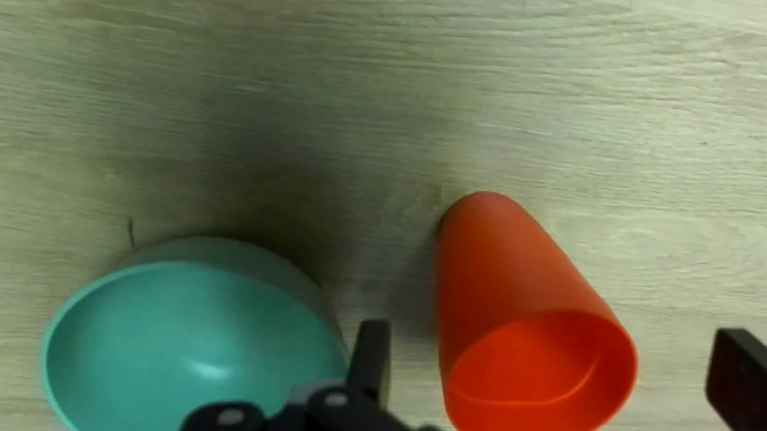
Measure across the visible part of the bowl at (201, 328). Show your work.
Real size: about 14.5 cm
Edges: (54, 409), (310, 280)
Size in pixels = sqrt((310 - 54)^2 + (409 - 280)^2) = 287 px
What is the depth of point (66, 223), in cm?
31.8
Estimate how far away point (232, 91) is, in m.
0.290
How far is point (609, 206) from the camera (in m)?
0.349
